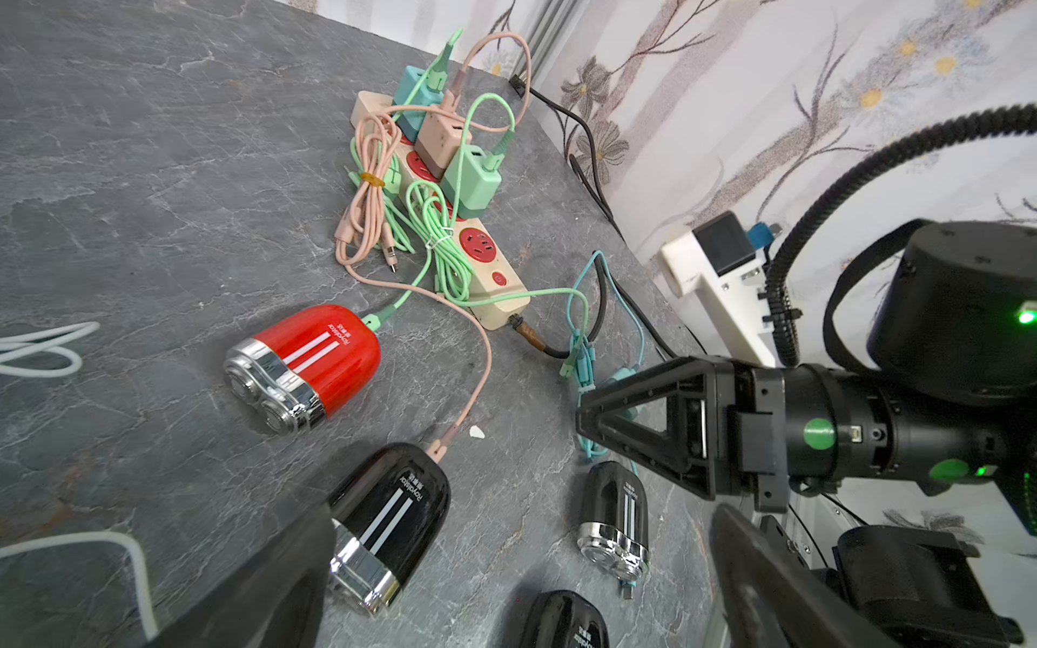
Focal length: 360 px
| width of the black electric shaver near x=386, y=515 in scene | 0.05 m. |
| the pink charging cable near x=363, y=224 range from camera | 0.27 m. |
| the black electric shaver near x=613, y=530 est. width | 0.05 m. |
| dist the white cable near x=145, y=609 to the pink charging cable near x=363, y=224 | 0.22 m. |
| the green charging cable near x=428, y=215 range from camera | 0.29 m. |
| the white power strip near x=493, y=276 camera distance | 0.32 m. |
